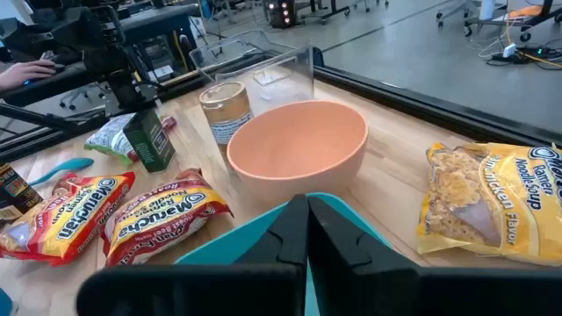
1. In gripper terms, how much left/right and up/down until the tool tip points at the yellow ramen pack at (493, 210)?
right 15.3 centimetres; down 5.8 centimetres
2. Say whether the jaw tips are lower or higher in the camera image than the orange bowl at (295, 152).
lower
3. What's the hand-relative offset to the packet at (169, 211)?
left 12.0 centimetres; down 8.9 centimetres; forward 14.4 centimetres
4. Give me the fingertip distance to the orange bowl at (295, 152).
26.2 centimetres
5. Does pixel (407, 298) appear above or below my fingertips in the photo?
below
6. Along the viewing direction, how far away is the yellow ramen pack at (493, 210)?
21.9 centimetres
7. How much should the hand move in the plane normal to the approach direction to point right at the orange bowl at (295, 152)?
right 0.7 centimetres; down 6.6 centimetres
